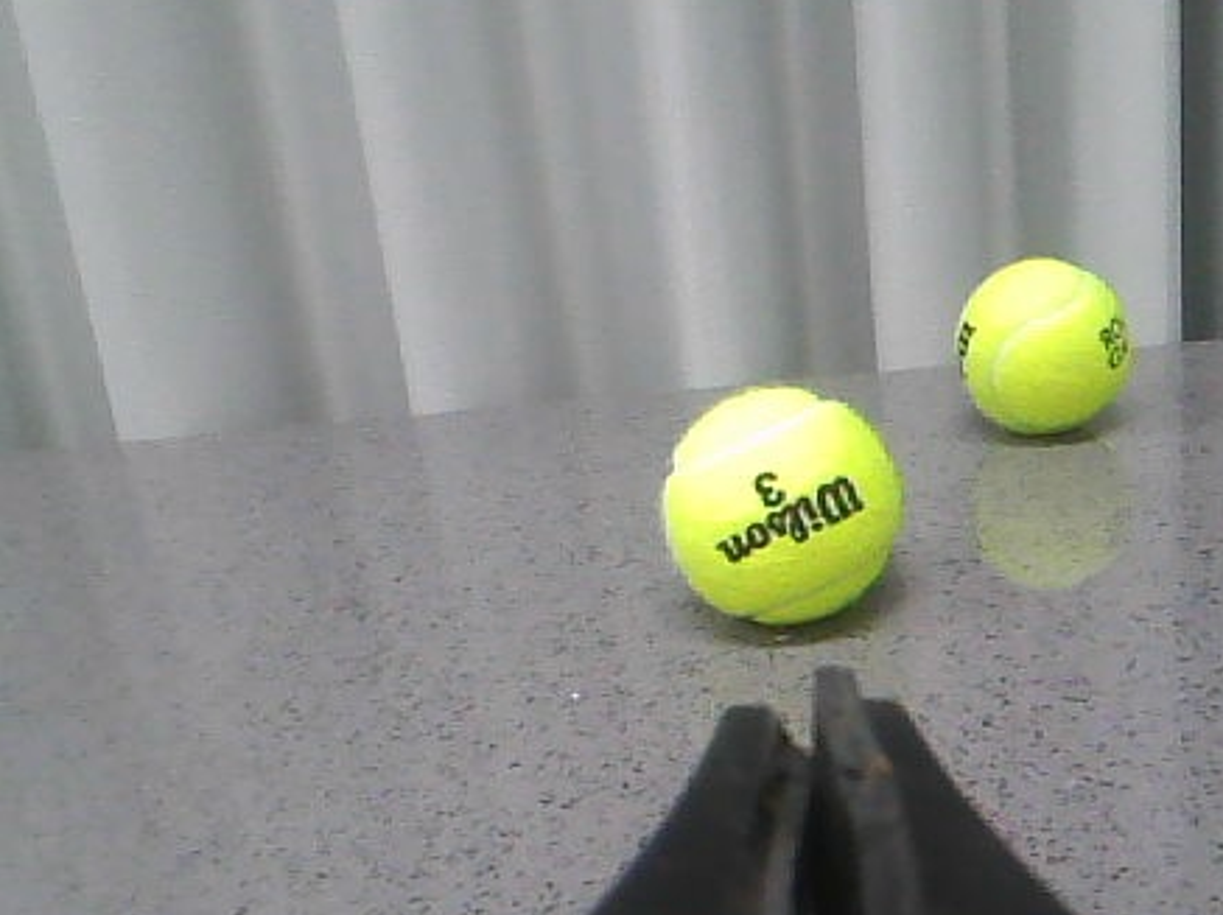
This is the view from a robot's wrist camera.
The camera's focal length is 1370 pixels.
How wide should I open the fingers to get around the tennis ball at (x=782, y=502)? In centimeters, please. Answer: around 6.7 centimetres
